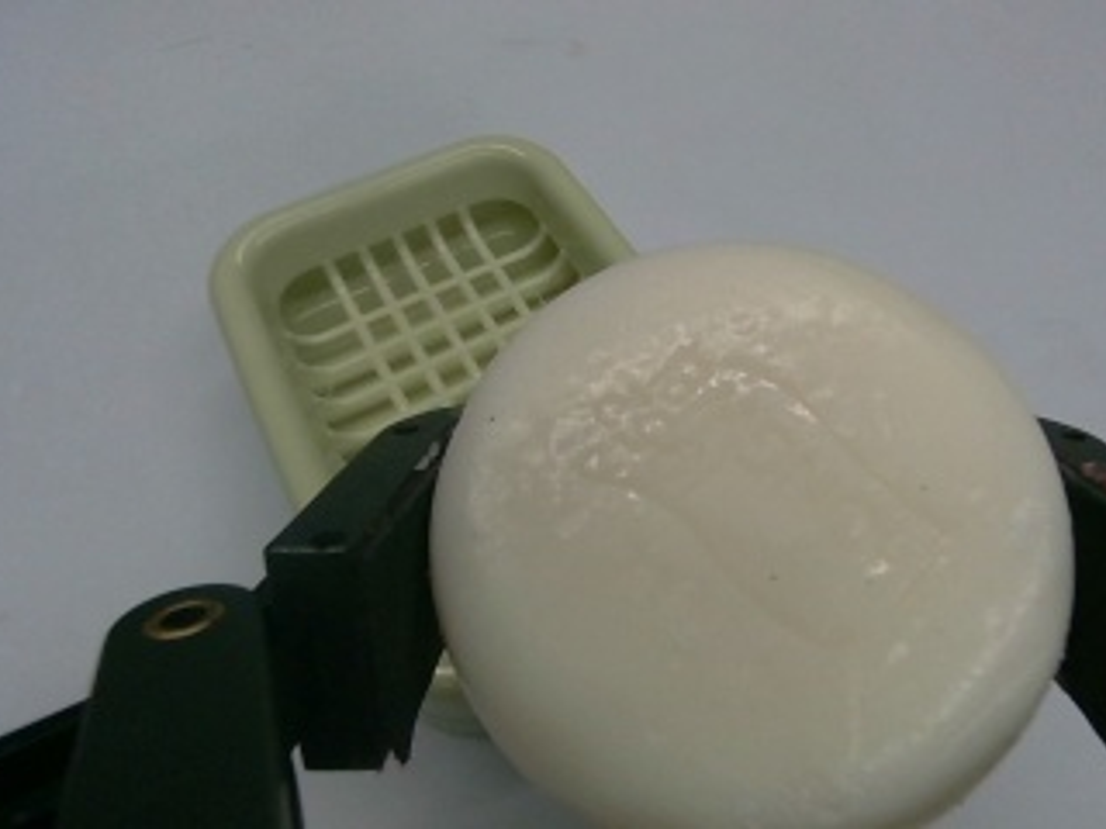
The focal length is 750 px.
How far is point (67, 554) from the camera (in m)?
0.161
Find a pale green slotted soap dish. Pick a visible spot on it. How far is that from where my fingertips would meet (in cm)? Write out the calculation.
Where the fingertips would meet: at (717, 464), depth ≈ 11.4 cm
Pale green slotted soap dish: at (381, 284), depth ≈ 18.0 cm
Ahead = object depth - fingertip depth = 18.0 - 11.4 = 6.6 cm
Right of the fingertips ≈ -7.5 cm
Down from the fingertips ≈ -3.9 cm
Total distance = sqrt(ahead^2 + right^2 + down^2) = sqrt(6.6^2 + (-7.5)^2 + (-3.9)^2) = 10.7 cm
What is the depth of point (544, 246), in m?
0.186
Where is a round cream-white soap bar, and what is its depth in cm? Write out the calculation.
Location: (751, 523)
Opposite edges: (433, 537), (1066, 537)
Span in the image = 1066 - 433 = 633 px
True span ≈ 5.9 cm
Depth = focal length * true span / span in the image = 750 * 5.9 / 633 = 7.0 cm
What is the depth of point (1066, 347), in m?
0.199
